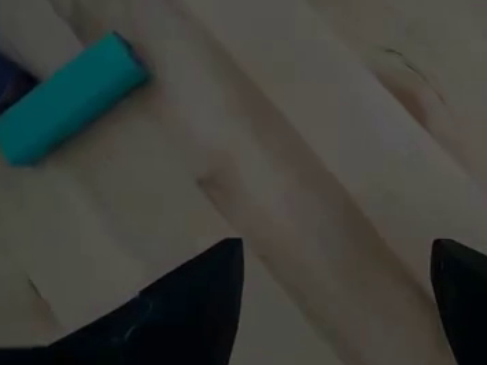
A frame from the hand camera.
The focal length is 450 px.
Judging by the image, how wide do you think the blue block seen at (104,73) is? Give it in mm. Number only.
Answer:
26
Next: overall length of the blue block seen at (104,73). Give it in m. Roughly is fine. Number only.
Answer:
0.08
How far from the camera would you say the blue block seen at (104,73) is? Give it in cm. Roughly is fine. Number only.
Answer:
20
